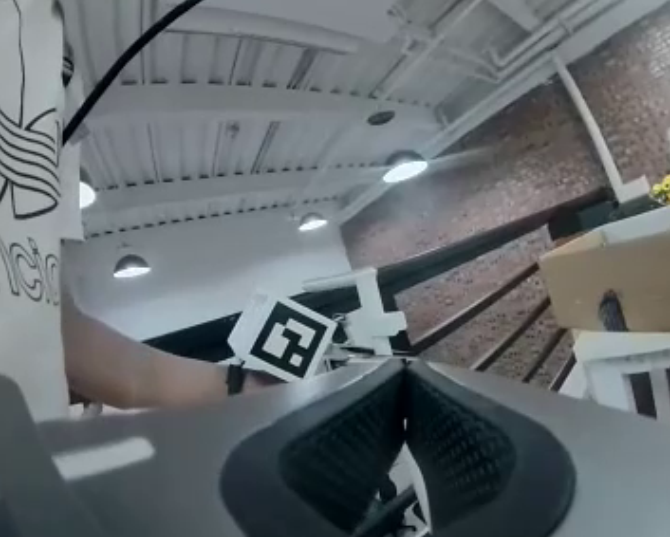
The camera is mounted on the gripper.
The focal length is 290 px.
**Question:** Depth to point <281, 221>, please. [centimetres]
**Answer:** Approximately 567 cm

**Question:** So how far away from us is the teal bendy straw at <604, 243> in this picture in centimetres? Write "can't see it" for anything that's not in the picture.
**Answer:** can't see it

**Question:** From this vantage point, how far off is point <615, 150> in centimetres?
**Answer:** Approximately 171 cm

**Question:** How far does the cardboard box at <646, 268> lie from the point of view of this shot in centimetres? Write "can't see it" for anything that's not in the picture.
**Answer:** Approximately 22 cm

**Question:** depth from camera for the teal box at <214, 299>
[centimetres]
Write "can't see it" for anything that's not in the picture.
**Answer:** can't see it

